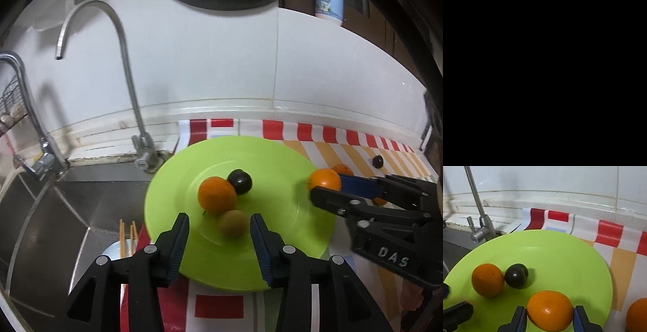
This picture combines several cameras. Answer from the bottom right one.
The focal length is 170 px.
<question>Along the viewing direction, how far away is the dark plum at 516,275?</question>
<answer>19 cm</answer>
<question>Point 574,199 and the lime-green plate at 561,252: which is further from the camera?</question>
<answer>point 574,199</answer>
<question>Which is nearer to the camera, would you say: point 577,202 or point 465,200?</question>
<answer>point 577,202</answer>
<question>Measure the straight-line distance from point 574,199 to the dark plum at 516,275.</question>
<answer>18 cm</answer>
<question>Need depth of point 604,270 from the camera.</question>
<answer>18 cm</answer>
